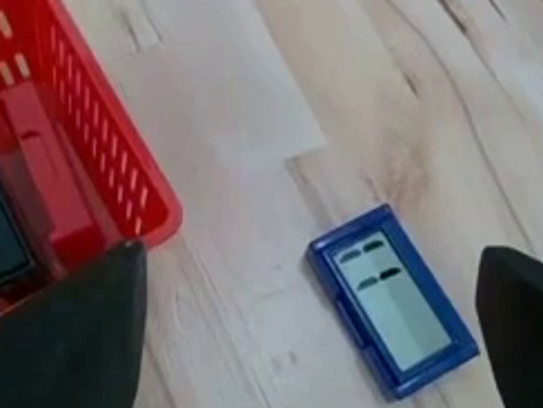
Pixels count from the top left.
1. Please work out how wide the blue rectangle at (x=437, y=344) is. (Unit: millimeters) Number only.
35
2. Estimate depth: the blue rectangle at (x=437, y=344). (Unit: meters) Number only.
0.255
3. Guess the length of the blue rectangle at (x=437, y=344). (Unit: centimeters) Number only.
6.2
